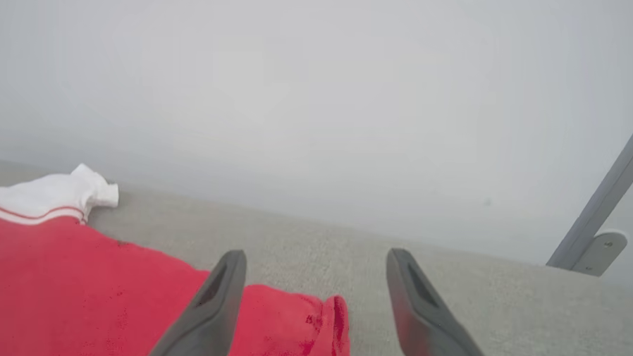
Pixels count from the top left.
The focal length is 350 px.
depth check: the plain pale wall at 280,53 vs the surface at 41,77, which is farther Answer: surface at 41,77
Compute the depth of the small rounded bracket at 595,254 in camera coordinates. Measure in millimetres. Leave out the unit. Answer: 481
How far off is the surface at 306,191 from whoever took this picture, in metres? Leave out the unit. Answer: 0.492
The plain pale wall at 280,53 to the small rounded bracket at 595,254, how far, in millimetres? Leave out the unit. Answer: 503
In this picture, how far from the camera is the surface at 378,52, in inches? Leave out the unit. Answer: 14.5
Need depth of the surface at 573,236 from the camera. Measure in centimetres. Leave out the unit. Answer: 46.5
